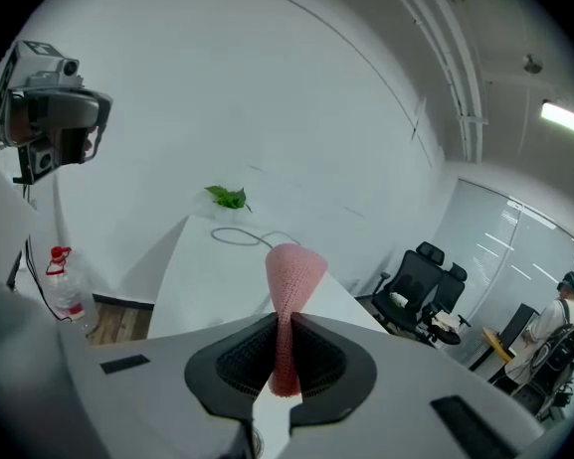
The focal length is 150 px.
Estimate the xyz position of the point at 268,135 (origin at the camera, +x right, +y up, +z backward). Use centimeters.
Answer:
(-9.6, 47.4, -69.4)

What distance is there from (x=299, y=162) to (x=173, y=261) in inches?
29.89

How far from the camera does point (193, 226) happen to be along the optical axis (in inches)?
22.30

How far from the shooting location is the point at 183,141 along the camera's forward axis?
1.816 feet

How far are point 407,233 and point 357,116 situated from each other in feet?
5.652

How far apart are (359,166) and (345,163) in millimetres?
145

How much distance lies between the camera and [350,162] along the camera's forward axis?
948 mm

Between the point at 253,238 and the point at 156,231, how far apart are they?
511 mm

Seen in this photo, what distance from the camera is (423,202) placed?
163.1 centimetres

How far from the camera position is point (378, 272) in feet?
6.000

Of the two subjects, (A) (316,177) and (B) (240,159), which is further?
(A) (316,177)

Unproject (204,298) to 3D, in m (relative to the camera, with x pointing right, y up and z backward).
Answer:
(-0.178, -0.145, -0.280)

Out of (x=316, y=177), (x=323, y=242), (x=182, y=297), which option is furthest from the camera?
(x=323, y=242)

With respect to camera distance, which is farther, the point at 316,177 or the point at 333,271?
the point at 333,271

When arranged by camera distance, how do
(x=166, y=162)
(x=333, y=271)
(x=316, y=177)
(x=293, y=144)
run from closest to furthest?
(x=166, y=162)
(x=293, y=144)
(x=316, y=177)
(x=333, y=271)

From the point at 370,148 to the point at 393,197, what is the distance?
0.613 m

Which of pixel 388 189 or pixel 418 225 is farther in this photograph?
pixel 418 225

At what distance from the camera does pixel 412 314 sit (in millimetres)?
1168

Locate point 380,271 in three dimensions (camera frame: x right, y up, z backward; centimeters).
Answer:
(130.8, -57.8, -184.2)

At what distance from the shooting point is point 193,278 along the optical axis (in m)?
0.317

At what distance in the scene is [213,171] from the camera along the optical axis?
658 millimetres

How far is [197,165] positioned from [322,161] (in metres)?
0.686

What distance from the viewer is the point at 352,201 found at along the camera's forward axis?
1.093 meters
